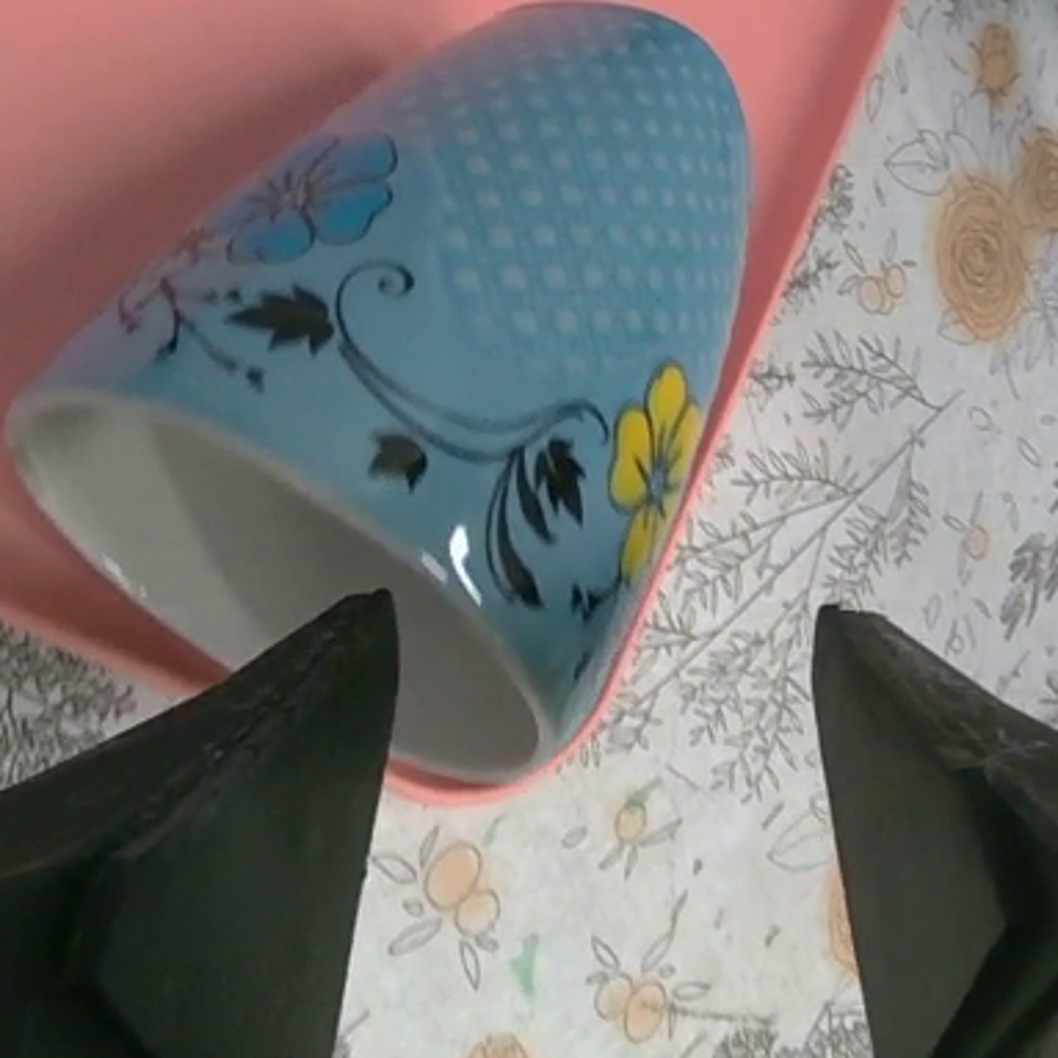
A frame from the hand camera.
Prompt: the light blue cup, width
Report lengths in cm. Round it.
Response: 7 cm

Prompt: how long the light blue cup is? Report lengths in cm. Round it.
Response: 12 cm

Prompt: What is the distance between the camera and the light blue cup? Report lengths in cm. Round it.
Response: 14 cm

